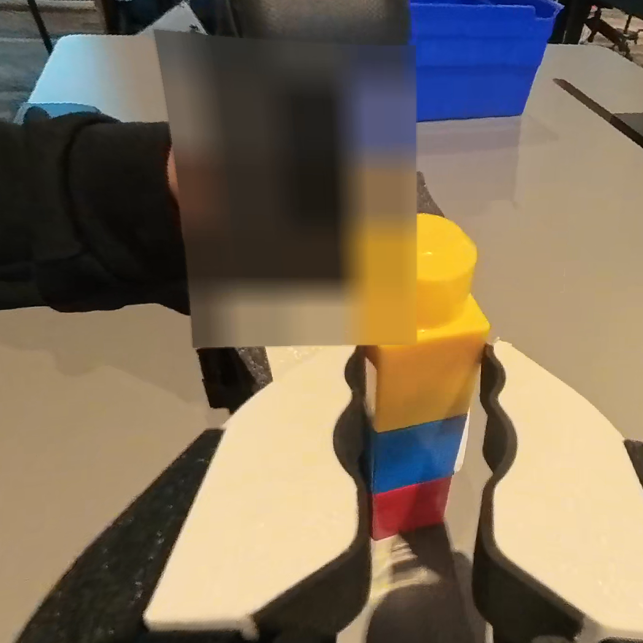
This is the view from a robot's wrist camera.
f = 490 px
Checking the yellow block seen at (424, 381) against the blue bin seen at (472, 56), the one with less depth is the yellow block.
The blue block seen at (414, 452) has a depth from the camera of 15.7 cm.
In terms of distance to the camera, between point (586, 180) and the red block seen at (408, 509) the larger belongs to point (586, 180).
Depth comparison of point (569, 155) and the grey table seen at (631, 299): the farther is point (569, 155).
distance from the grey table seen at (631, 299) to the red block seen at (408, 509) is roughly 23.4 cm
Point (93, 369) lies at roughly 28.2 cm from the camera.
The depth at point (501, 288) is 31.9 cm.
